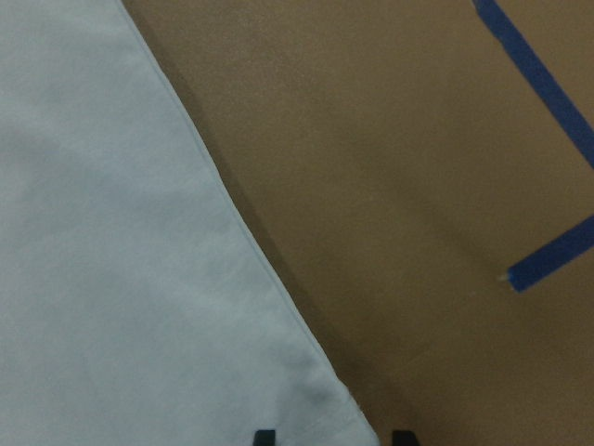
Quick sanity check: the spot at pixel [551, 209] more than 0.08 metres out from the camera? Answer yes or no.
yes
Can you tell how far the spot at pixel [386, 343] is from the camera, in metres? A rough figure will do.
The distance between the camera and the spot at pixel [386, 343] comes out to 0.17 metres.
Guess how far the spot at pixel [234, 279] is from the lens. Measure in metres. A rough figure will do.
In camera coordinates, the spot at pixel [234, 279] has a depth of 0.17 metres.
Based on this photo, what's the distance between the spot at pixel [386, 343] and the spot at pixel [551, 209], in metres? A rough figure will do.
Between the spot at pixel [386, 343] and the spot at pixel [551, 209], the distance is 0.09 metres.
